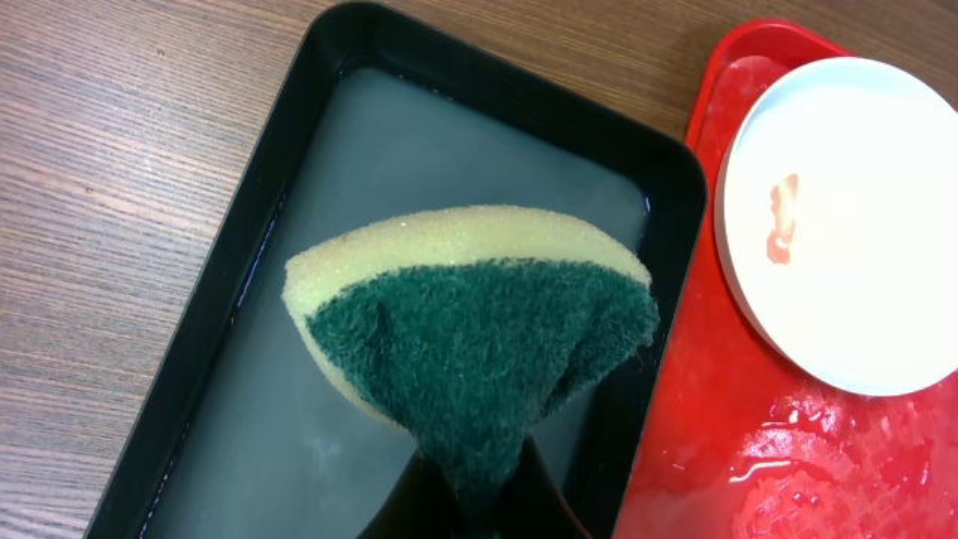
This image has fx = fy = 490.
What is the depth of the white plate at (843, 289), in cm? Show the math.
True size ~ 18.4 cm
Edges: (836, 59), (836, 385)
Apparent size = 385 - 59 = 326 px
Depth = focal length * true size / apparent size = 490 * 18.4 / 326 = 27.7 cm
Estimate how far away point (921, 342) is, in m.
0.284
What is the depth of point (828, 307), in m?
0.274
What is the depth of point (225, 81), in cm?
22.4
